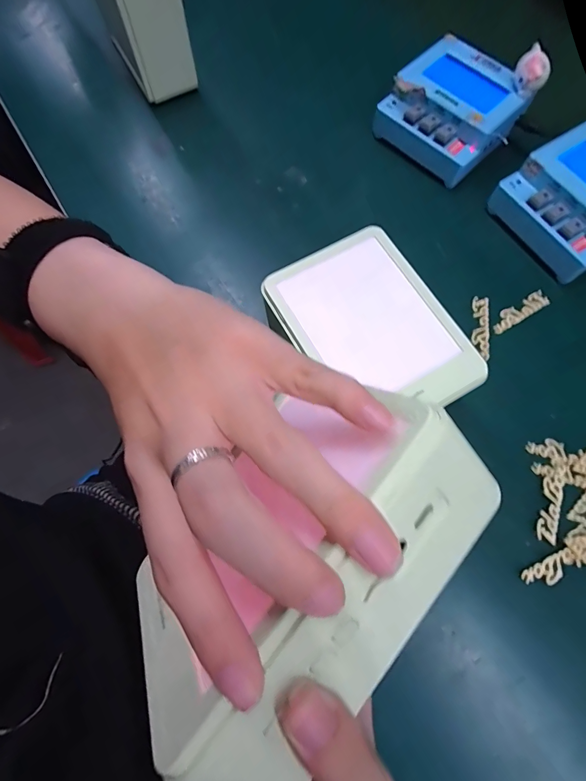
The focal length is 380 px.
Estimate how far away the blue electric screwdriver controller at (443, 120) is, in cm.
35.4
